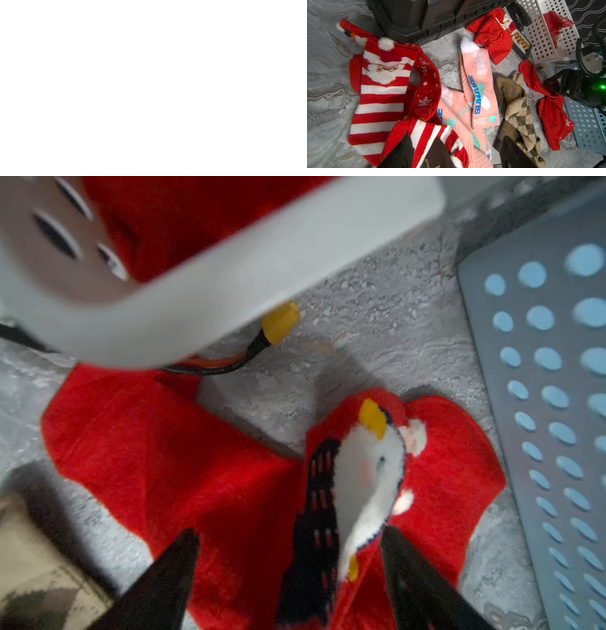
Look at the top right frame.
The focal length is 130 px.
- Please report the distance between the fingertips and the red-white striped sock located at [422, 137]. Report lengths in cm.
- 12.2 cm.
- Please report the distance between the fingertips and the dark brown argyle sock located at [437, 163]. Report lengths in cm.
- 14.7 cm.
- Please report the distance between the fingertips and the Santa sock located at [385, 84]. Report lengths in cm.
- 18.7 cm.
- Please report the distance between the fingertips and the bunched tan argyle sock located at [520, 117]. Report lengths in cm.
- 31.2 cm.
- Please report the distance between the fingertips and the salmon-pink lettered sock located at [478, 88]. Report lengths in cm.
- 22.2 cm.
